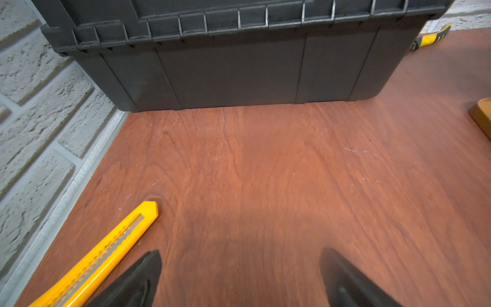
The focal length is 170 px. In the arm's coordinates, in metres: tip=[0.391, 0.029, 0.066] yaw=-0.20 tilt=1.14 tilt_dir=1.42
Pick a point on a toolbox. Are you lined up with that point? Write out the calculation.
Toolbox: at (225, 66)
Going straight down, the gripper lands at: (250, 273)
Offset right in the picture: about -0.019 m
Offset up in the picture: about 0.196 m
Picture right, in the arm's axes = (cos(yaw), sin(yaw)) = (cos(-0.20), sin(-0.20)) = (0.980, -0.199)
Picture up, in the arm's axes = (-sin(yaw), cos(yaw)) = (0.199, 0.980)
Move = offset right * picture right + offset up * picture up = -0.019 * (0.980, -0.199) + 0.196 * (0.199, 0.980) = (0.020, 0.196) m
New position = tip + move = (0.391, 0.029) + (0.020, 0.196) = (0.411, 0.225) m
Length of the move = sqrt(0.020^2 + 0.196^2) = 0.197 m
Lined up (within 0.02 m)? 0.197 >= 0.02, so no
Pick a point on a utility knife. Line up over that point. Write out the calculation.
Utility knife: at (106, 252)
Going straight down, the gripper lands at: (250, 273)
Offset right in the picture: about -0.131 m
Offset up in the picture: about 0.015 m
Picture right, in the arm's axes = (cos(yaw), sin(yaw)) = (cos(-0.20), sin(-0.20)) = (0.980, -0.199)
Picture up, in the arm's axes = (-sin(yaw), cos(yaw)) = (0.199, 0.980)
Move = offset right * picture right + offset up * picture up = -0.131 * (0.980, -0.199) + 0.015 * (0.199, 0.980) = (-0.125, 0.041) m
New position = tip + move = (0.391, 0.029) + (-0.125, 0.041) = (0.266, 0.070) m
Length of the move = sqrt((-0.125)^2 + 0.041^2) = 0.132 m
Lined up before the move (within 0.02 m)? 0.132 >= 0.02, so no
